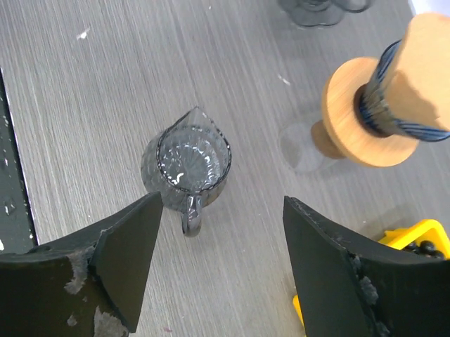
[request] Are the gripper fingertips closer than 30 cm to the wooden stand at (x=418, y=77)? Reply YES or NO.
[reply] YES
